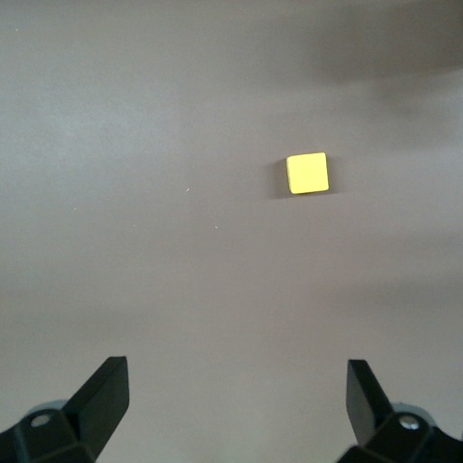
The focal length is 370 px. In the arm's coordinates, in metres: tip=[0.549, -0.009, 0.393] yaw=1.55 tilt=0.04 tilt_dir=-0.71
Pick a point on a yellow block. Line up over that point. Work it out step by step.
Yellow block: pixel (307, 169)
Spot straight below the gripper: (262, 234)
Gap right in the picture: about 0.061 m
Gap up in the picture: about 0.093 m
Picture right, in the arm's axes = (cos(yaw), sin(yaw)) = (cos(1.55), sin(1.55)) = (0.021, 1.000)
Picture up, in the arm's axes = (-sin(yaw), cos(yaw)) = (-1.000, 0.021)
Move = gap right * picture right + gap up * picture up = 0.061 * (0.021, 1.000) + 0.093 * (-1.000, 0.021) = (-0.092, 0.063) m
Goal = tip + move = (0.549, -0.009) + (-0.092, 0.063) = (0.457, 0.054) m
Distance to move = sqrt((-0.092)^2 + 0.063^2) = 0.112 m
Lined up already (within 0.02 m)? 0.112 >= 0.02, so no
